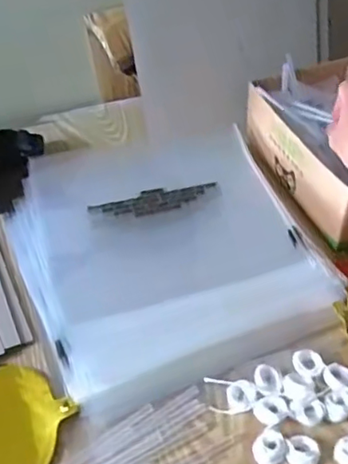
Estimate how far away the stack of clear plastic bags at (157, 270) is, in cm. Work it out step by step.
Edge pixels: (62, 383), (325, 272)
Physical span ≈ 23.4 cm
Apparent span = √((325 - 62)² + (383 - 272)²) = 285 px
Focal length ≈ 560 px
Depth = focal length × physical span / apparent span = 560 × 23.4 / 285 = 46.0 cm
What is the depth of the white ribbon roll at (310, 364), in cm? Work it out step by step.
Edge pixels: (292, 364), (325, 364)
Physical span ≈ 2.4 cm
Apparent span = 325 - 292 = 33 px
Depth = focal length × physical span / apparent span = 560 × 2.4 / 33 = 40.7 cm
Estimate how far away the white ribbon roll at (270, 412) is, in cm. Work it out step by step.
Edge pixels: (252, 410), (289, 410)
Physical span ≈ 2.4 cm
Apparent span = 289 - 252 = 37 px
Depth = focal length × physical span / apparent span = 560 × 2.4 / 37 = 36.3 cm
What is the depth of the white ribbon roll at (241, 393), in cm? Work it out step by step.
Edge pixels: (241, 379), (241, 412)
Physical span ≈ 2.3 cm
Apparent span = 412 - 379 = 33 px
Depth = focal length × physical span / apparent span = 560 × 2.3 / 33 = 39.0 cm
